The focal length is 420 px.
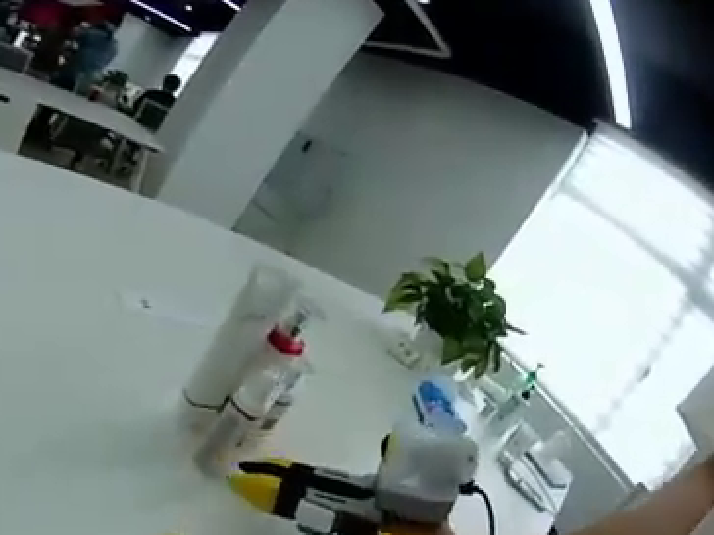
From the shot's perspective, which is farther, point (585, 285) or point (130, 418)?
point (585, 285)

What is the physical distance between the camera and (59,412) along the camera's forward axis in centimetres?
26.6

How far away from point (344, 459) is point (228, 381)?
0.24m

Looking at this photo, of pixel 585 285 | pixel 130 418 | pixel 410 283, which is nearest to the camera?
pixel 130 418

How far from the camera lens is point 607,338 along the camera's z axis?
83.89 inches

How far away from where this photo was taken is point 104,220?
0.69 metres

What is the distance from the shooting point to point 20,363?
10.82 inches

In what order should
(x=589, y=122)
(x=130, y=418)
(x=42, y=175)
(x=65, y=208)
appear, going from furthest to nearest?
(x=589, y=122), (x=42, y=175), (x=65, y=208), (x=130, y=418)

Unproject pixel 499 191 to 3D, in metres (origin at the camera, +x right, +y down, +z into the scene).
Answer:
(0.987, -0.552, 2.725)

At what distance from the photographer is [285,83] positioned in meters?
2.69

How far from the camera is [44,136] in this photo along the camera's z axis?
257.3cm

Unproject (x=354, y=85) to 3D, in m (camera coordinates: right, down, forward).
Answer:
(0.043, -1.752, 3.712)

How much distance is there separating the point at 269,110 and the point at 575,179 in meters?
2.12

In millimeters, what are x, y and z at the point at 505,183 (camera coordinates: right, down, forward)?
(1033, -610, 2719)

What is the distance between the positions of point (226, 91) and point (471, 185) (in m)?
1.75

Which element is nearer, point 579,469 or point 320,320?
point 320,320

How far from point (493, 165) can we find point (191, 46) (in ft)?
16.90

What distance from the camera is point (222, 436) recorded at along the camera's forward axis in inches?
12.72

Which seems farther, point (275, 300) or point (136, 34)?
point (136, 34)

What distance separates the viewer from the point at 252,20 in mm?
2536

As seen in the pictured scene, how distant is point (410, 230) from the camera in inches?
117.35

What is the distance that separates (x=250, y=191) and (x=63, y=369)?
2.79 meters

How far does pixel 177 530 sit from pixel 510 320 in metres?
2.50
